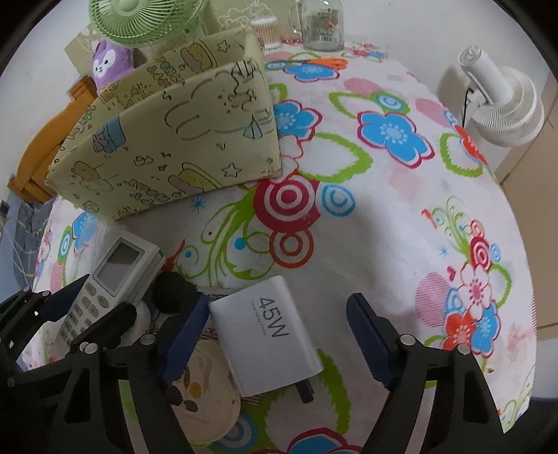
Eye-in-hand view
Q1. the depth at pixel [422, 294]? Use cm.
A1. 11.5 centimetres, roughly.

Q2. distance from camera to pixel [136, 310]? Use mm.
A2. It's roughly 114 millimetres from the lens.

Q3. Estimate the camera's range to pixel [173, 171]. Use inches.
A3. The camera is 5.2 inches from pixel [173, 171].

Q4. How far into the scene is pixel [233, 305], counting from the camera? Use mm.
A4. Approximately 108 millimetres.

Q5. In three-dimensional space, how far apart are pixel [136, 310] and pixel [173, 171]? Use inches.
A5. 3.9 inches or so.

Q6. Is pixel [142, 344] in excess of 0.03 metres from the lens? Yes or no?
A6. Yes.

